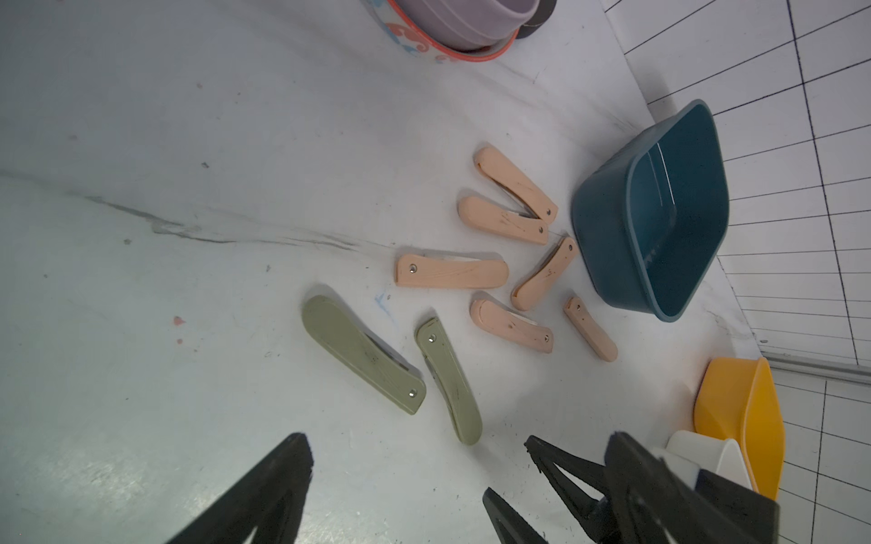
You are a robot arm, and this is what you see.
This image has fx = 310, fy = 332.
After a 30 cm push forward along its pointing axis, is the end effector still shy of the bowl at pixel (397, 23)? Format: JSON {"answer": false}
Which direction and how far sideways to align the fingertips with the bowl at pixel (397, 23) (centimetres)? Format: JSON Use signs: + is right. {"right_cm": -3.0}
